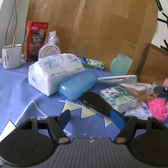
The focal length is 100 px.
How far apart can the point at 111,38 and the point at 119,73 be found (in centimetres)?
19.0

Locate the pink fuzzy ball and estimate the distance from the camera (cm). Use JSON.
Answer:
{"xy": [156, 107], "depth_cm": 17.7}

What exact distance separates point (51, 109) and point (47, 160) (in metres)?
0.139

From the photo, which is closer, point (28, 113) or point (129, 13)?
point (28, 113)

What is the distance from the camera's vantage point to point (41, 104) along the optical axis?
6.78 inches

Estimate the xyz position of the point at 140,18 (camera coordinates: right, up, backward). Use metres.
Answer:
(0.289, 0.359, -0.363)

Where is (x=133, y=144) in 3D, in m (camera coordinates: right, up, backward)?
(0.032, -0.040, -0.048)

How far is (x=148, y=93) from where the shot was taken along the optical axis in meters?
0.204

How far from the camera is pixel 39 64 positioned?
18.8cm

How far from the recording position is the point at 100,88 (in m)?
0.280

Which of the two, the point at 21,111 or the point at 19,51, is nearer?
the point at 21,111

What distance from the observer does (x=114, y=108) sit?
179 millimetres

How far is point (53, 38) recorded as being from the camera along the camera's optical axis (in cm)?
35.6

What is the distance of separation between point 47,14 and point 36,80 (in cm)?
44.8

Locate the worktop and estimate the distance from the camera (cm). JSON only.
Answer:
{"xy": [12, 90], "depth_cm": 18.5}

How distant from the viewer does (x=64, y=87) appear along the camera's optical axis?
0.194m

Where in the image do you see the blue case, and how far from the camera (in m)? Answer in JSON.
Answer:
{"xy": [76, 85], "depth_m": 0.214}

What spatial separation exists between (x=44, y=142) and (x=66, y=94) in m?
0.140

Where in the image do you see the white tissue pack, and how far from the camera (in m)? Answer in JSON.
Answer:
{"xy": [53, 72], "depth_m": 0.207}

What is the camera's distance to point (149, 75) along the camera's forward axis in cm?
46.1

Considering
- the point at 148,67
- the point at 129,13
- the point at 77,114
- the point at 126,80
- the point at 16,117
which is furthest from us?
the point at 148,67
